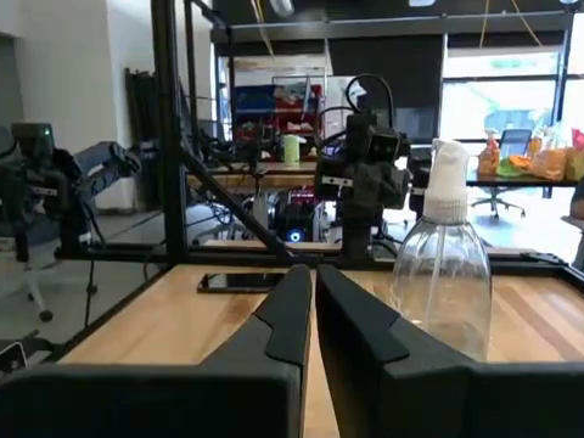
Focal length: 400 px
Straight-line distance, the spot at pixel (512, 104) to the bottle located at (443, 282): 437.5 centimeters.
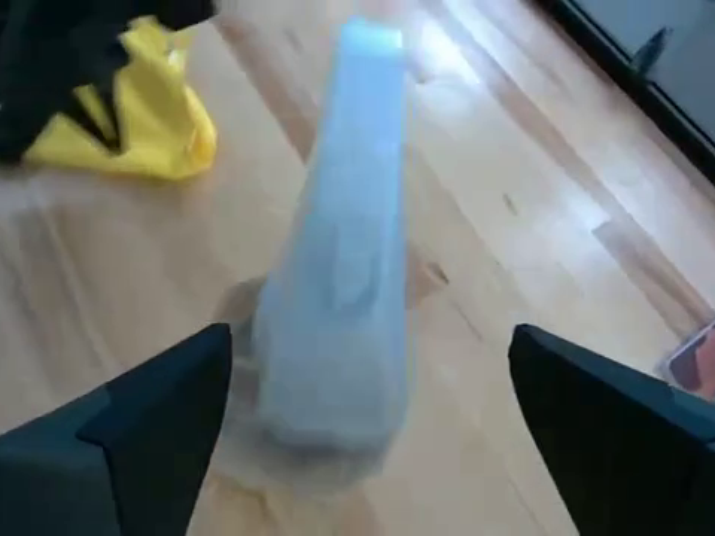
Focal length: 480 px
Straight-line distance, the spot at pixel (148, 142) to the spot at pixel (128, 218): 5.7 centimeters.
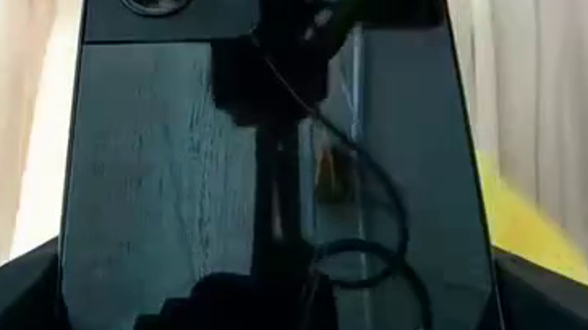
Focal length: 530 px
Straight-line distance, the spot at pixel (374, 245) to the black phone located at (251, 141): 2.6 centimeters.
